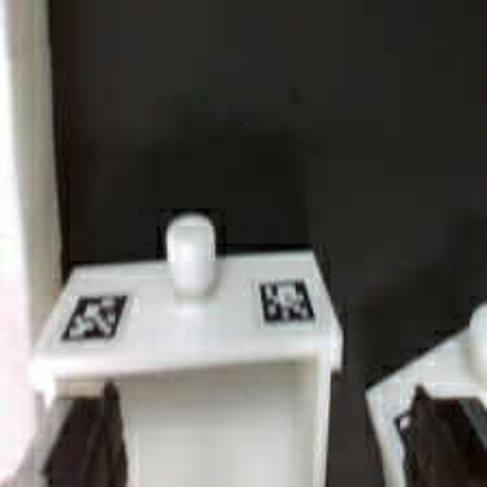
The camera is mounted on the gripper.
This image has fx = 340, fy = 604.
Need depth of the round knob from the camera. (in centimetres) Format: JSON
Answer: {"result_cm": 13.3}
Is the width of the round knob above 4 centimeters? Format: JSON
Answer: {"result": false}
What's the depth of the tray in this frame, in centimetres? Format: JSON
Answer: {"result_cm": 12.6}
